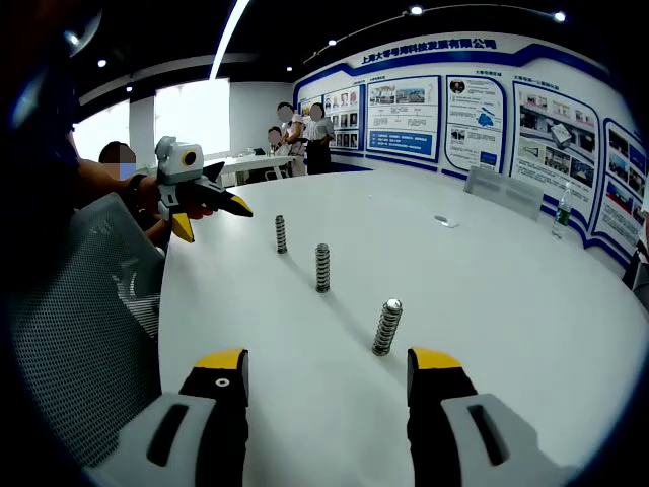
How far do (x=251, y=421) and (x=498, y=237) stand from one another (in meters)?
0.58

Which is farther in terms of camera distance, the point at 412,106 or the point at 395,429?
the point at 412,106

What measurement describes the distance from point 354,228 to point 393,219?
0.373 ft

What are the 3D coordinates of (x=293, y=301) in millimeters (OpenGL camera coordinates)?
(-39, -57, -232)

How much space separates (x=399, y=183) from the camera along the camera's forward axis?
891mm

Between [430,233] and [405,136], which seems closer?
[430,233]

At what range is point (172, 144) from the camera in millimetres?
232

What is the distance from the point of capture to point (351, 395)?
13.7 centimetres

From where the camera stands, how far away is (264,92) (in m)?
3.63

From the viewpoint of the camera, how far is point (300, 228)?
0.41m

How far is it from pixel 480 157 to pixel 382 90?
5.061ft

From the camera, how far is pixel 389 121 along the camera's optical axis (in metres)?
2.28

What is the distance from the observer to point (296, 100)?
3.91m

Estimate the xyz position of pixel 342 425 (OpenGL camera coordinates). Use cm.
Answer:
(1.0, -12.3, -11.4)

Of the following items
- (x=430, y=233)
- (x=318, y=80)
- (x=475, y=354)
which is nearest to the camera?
(x=475, y=354)

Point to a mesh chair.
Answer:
(71, 316)

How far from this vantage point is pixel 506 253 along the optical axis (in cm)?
33.7

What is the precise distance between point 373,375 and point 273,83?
5.36 metres
